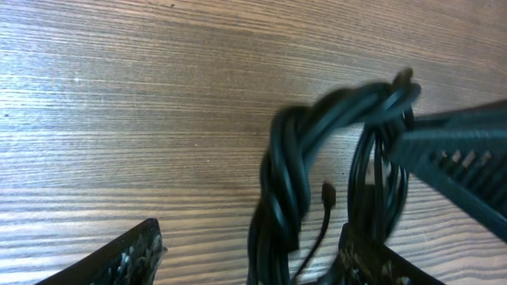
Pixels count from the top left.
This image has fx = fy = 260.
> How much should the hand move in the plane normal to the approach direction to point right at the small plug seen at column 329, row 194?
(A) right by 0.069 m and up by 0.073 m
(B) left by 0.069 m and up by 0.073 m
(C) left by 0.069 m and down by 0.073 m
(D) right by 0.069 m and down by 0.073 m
(D)
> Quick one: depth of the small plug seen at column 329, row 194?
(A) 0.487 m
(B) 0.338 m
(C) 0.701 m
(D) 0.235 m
(D)
